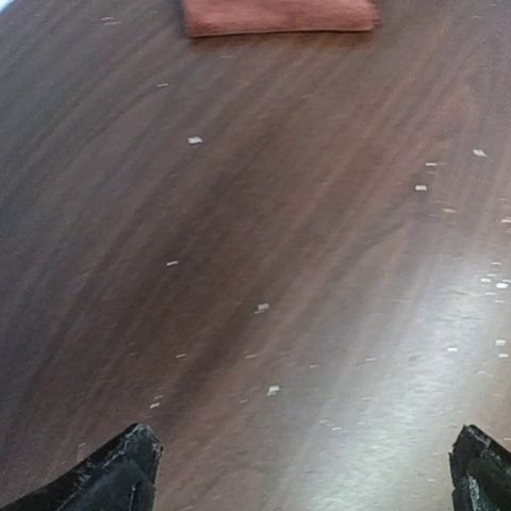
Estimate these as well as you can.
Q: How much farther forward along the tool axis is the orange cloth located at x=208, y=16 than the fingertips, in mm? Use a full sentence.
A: Measured along the approach axis, the fingertips are short of the orange cloth by 202mm.
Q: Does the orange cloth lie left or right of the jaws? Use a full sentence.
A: In this image, the orange cloth sits on the gripper's left.
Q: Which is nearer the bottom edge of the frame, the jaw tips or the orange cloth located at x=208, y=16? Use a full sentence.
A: The jaw tips are nearer the bottom of the frame than the orange cloth located at x=208, y=16.
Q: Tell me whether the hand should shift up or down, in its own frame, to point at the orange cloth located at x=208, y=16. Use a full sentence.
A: For pointing at the orange cloth located at x=208, y=16, the required vertical shift in the tool frame is up.
